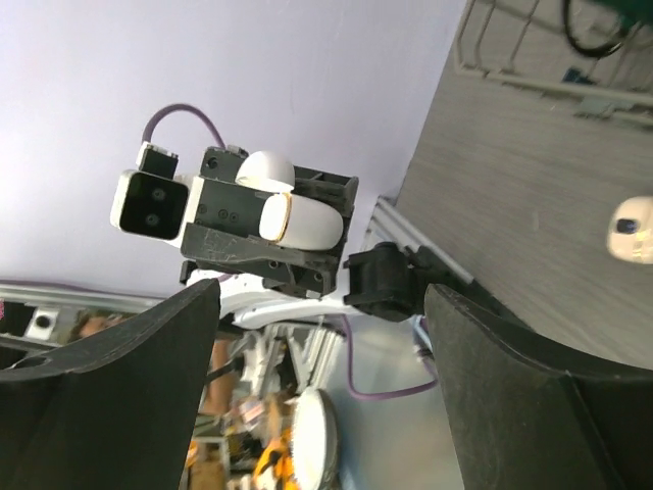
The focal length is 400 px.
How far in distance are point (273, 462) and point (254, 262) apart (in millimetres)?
2761

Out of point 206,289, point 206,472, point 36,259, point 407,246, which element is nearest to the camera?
point 206,289

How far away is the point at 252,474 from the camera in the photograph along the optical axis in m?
3.150

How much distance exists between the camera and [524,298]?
0.429 metres

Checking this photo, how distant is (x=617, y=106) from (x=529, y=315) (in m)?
0.221

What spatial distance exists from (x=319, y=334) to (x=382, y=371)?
326mm

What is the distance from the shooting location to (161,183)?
26.7 cm

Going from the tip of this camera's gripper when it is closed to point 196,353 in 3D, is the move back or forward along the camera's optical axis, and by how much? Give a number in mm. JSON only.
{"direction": "back", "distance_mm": 25}

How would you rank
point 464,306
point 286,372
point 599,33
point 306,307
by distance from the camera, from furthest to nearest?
point 286,372 > point 306,307 > point 599,33 > point 464,306

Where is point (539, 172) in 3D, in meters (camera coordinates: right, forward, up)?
(0.233, 0.437, 0.080)

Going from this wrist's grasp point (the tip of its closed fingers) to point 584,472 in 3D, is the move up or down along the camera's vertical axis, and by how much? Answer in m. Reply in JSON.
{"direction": "down", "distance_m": 0.018}

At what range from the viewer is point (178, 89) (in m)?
0.636

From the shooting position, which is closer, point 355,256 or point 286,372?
point 355,256

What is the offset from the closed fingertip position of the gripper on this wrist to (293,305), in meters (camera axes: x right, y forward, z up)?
(-0.042, 0.371, -0.062)

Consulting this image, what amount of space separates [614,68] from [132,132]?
2.124 ft

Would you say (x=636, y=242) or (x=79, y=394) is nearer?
(x=79, y=394)

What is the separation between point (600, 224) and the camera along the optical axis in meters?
0.362

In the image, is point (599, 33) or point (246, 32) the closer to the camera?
point (599, 33)

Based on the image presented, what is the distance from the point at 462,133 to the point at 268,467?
2701 mm

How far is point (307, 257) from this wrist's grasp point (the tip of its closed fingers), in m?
0.031

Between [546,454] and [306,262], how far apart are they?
123mm

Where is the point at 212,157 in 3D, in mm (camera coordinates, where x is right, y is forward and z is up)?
(-73, 253, 55)

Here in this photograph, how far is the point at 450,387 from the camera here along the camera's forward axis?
12.0cm

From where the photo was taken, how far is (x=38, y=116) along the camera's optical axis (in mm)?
601

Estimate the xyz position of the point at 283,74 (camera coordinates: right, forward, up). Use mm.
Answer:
(-75, 667, 286)

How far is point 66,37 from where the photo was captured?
57.0cm

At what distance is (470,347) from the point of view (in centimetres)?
10.3
